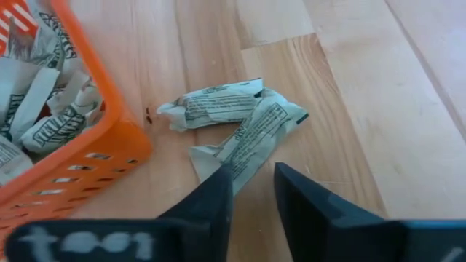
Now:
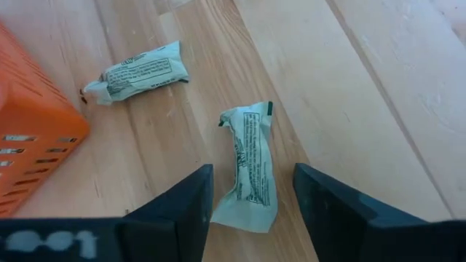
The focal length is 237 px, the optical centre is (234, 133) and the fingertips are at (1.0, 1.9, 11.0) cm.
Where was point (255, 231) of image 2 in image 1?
out of view
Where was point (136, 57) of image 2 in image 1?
[218, 88]
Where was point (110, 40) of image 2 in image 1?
[186, 66]
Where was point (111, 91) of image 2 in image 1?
[186, 117]
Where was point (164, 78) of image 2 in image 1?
[244, 114]
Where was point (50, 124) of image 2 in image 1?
[129, 143]
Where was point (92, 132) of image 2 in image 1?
[152, 155]
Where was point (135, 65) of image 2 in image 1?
[217, 95]
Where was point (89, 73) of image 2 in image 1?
[159, 95]
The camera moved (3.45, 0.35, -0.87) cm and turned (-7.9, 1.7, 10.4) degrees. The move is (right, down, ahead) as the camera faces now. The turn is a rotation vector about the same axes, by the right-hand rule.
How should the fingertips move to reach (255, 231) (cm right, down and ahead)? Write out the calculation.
Match in image 1: out of view, so can't triangulate
Depth ≈ 10.1 cm
Right of the camera = (x − centre x) × depth / focal length = (255 − 234) × 10.1 / 237 = 0.9 cm
Down from the camera = (y − centre y) × depth / focal length = (231 − 133) × 10.1 / 237 = 4.2 cm
From the fingertips = (right, down, depth) − fingertips = (0.9, 4.2, 10.1) − (1.0, 1.9, 11.0) = (-0.1, 2.3, -0.9) cm
Between the fingers? no
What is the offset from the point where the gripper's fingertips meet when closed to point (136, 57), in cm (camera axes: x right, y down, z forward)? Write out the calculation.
Match in image 1: (218, 88)
Lens distortion: small
Corrected for the turn = (218, 88) rotated by (7.9, -1.7, -10.4) degrees = (199, 57)
Parallax in x = 199 − 136 = 63 px
Pixels from centre = 199 − 234 = -35 px
Depth = (focal length × move right − pixels from centre × move ahead) / parallax = (237 × 3.45 − (-35) × (-0.87)) / 63 = (817.65 − 30.45) / 63 = 787.2 / 63 = 12.5 cm
Right of the camera = (x − centre x) × depth / focal length = (136 − 234) × 12.5 / 237 = -5.2 cm
Down from the camera = (y − centre y) × depth / focal length = (57 − 133) × 12.5 / 237 = -4.0 cm
From the fingertips = (right, down, depth) − fingertips = (-5.2, -4.0, 12.5) − (1.0, 1.9, 11.0) = (-6.2, -5.9, 1.5) cm
Between the fingers? no
